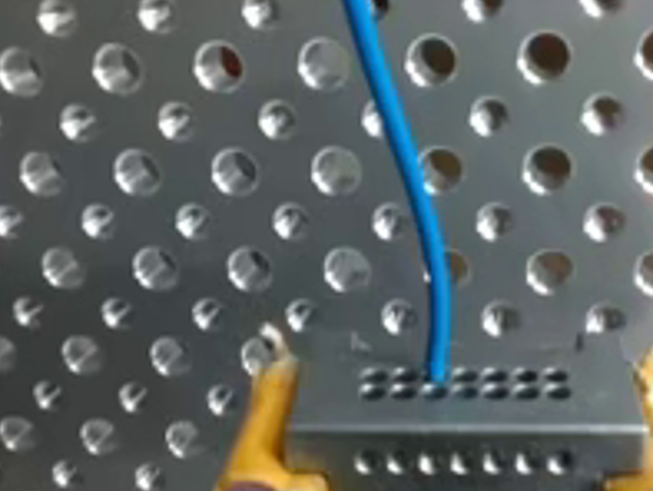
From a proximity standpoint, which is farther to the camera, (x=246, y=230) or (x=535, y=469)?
(x=246, y=230)

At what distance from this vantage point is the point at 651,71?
6.57 inches

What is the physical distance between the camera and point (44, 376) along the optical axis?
226mm

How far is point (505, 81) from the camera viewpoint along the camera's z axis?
0.571 ft

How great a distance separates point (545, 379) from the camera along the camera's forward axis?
0.120 meters

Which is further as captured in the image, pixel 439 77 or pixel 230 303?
pixel 230 303

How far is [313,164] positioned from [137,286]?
1.89 inches

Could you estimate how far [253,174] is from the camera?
19.9cm

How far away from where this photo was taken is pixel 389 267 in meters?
0.193

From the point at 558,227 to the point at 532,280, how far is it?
1.2 cm

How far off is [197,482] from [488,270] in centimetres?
8.5

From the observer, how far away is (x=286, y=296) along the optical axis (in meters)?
0.202

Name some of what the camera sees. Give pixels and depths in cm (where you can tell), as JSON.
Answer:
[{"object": "grey connector", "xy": [465, 416], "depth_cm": 11.5}, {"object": "blue cable", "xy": [382, 81]}]

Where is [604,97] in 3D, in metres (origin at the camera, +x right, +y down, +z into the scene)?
(0.049, -0.026, 0.170)

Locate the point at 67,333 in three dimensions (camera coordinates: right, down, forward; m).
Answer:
(-0.054, 0.019, 0.220)

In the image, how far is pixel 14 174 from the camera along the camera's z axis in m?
0.209

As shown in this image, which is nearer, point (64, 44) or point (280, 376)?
point (280, 376)
